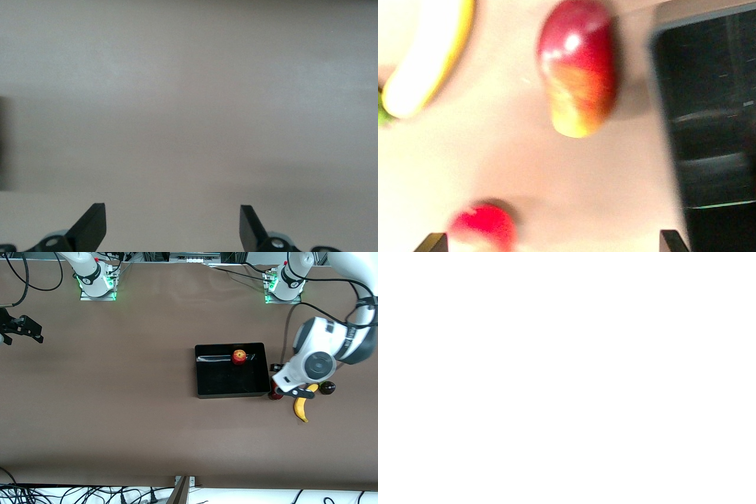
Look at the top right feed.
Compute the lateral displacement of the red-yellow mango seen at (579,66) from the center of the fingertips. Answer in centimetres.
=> 1.0 cm right
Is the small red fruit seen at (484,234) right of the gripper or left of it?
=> left
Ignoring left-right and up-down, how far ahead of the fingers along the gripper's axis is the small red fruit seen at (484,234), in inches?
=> 7.6 in
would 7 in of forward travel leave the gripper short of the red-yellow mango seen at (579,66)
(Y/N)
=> N
